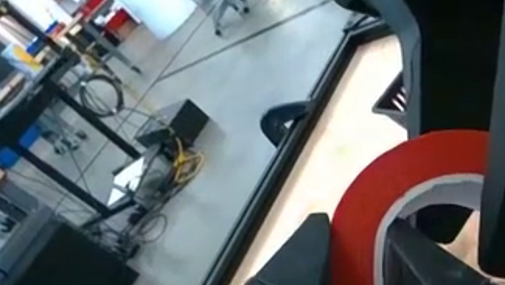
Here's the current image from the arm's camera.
1. If I want the fingers aimed exactly at the red tape roll, how do I shift them without going forward? (Unit: centimeters)
right: 1.9; up: 1.8
2. How far does the hand have to reach forward to get level with the red tape roll? (Unit: centimeters)
0.7
